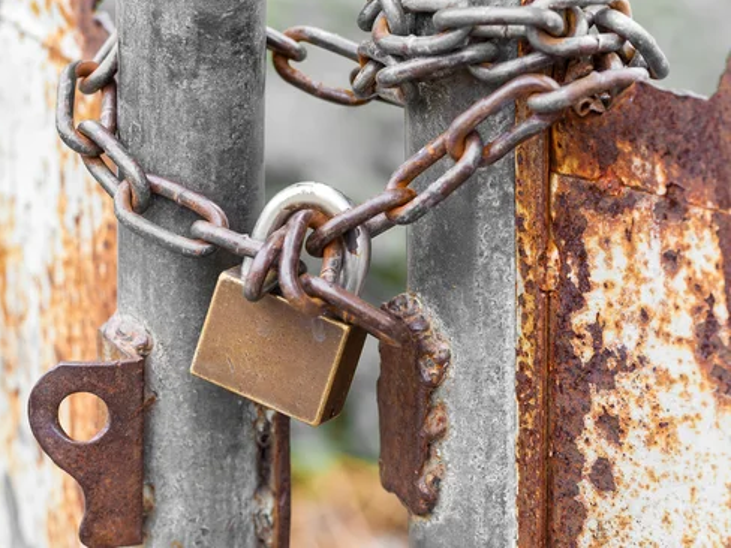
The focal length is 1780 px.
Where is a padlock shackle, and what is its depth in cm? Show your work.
Location: (331, 210)
Opposite edges: (270, 199), (370, 259)
Size in pixels = √((370 - 270)² + (259 - 199)²) = 117 px
Actual size ≈ 4.0 cm
Depth = focal length · actual size / size in pixels = 1780 · 4.0 / 117 = 60.9 cm
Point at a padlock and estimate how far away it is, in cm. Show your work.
Location: (282, 330)
Opposite edges: (270, 408), (315, 183)
Size in pixels = √((315 - 270)² + (408 - 183)²) = 229 px
Actual size ≈ 8.0 cm
Depth = focal length · actual size / size in pixels = 1780 · 8.0 / 229 = 62.2 cm
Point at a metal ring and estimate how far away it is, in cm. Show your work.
Location: (499, 18)
Opposite edges: (435, 17), (562, 20)
Size in pixels = √((562 - 435)² + (20 - 17)²) = 127 px
Actual size ≈ 3.9 cm
Depth = focal length · actual size / size in pixels = 1780 · 3.9 / 127 = 54.7 cm
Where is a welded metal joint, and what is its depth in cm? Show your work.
Location: (412, 406)
Opposite edges: (412, 514), (415, 295)
Size in pixels = √((415 - 412)² + (514 - 295)²) = 219 px
Actual size ≈ 7.8 cm
Depth = focal length · actual size / size in pixels = 1780 · 7.8 / 219 = 63.4 cm
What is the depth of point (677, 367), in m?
0.57
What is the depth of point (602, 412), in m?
0.59
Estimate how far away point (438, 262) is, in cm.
62.2
